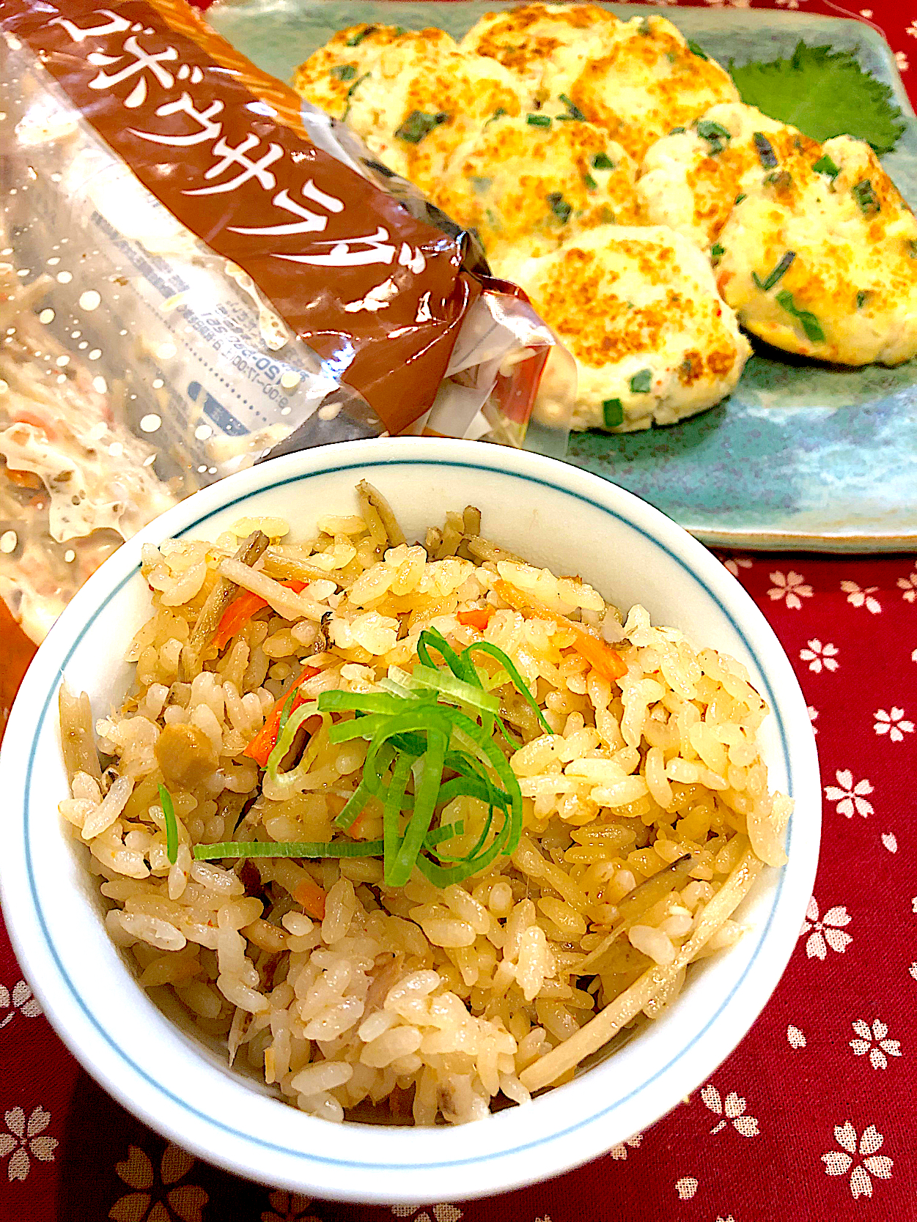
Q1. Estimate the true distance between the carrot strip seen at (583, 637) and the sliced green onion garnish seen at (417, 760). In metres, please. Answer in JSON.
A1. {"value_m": 0.031}

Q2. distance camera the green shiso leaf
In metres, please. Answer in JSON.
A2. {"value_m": 0.335}

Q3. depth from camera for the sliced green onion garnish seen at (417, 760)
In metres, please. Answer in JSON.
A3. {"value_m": 0.157}

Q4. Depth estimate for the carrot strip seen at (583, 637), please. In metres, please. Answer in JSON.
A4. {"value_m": 0.174}

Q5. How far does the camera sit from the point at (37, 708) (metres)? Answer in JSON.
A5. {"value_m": 0.163}

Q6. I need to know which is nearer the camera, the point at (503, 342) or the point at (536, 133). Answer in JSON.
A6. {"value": "point at (503, 342)"}

